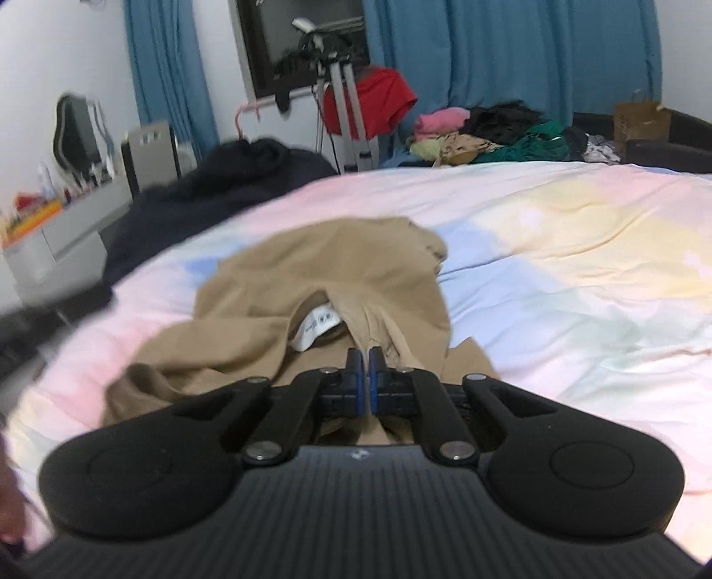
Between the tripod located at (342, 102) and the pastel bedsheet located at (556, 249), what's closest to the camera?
The pastel bedsheet.
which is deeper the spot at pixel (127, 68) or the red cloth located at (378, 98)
The spot at pixel (127, 68).
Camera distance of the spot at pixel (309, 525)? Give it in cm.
4.1 cm.
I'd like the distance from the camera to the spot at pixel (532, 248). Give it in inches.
14.5 in.
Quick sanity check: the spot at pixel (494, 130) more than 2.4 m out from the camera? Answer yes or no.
No.
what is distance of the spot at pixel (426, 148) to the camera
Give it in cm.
115.6 cm.
